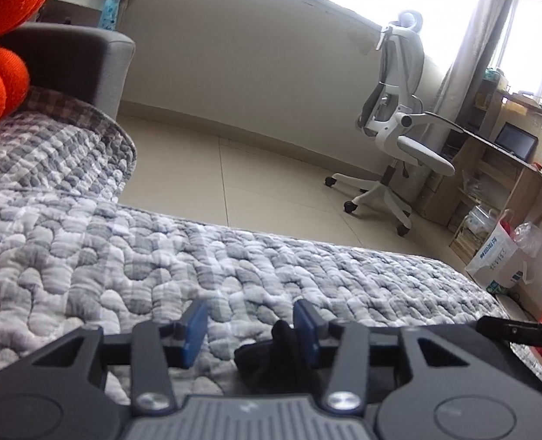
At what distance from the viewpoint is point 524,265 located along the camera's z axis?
1.378m

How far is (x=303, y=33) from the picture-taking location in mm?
1831

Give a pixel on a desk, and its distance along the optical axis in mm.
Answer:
[513,168], 1684 mm

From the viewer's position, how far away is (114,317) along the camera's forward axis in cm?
14.8

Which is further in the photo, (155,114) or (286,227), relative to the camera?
(155,114)

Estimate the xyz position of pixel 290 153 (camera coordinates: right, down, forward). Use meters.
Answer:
(0.136, -0.451, 2.195)

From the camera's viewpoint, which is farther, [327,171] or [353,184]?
[327,171]

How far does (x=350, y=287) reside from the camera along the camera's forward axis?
258mm

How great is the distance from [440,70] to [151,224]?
2.498m

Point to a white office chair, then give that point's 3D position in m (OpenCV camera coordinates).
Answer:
(396, 120), at (0.603, -0.473, 1.423)

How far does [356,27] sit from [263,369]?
89.47 inches

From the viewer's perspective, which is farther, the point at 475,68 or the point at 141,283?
the point at 475,68

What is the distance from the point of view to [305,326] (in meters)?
0.125

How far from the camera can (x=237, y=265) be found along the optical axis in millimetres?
230

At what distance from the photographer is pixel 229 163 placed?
66.44 inches

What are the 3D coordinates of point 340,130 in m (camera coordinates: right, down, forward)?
(0.494, -0.622, 2.186)

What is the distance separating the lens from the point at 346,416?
2.12 inches

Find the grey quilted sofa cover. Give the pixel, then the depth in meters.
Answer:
[79,255], 0.164 meters

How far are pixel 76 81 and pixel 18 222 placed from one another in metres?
0.370

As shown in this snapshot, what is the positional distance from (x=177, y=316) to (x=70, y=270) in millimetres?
66

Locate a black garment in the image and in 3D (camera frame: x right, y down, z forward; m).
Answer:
(274, 359), at (0.003, 0.066, 0.143)
